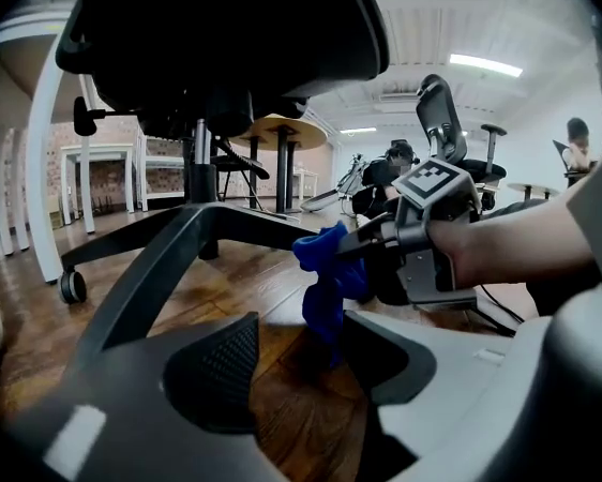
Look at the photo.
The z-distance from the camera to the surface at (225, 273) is 36.3cm.
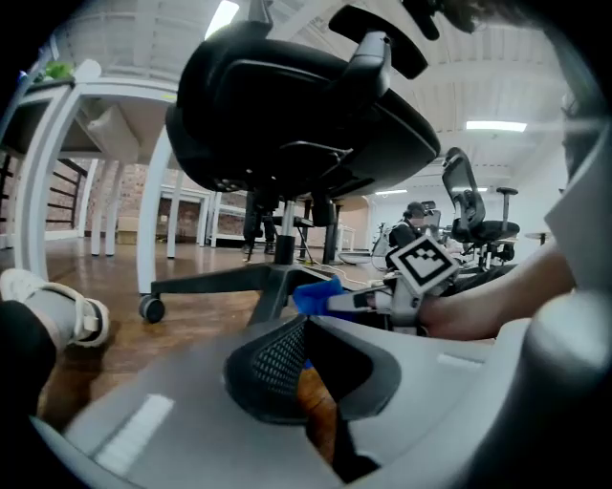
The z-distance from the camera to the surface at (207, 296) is 44.1cm.
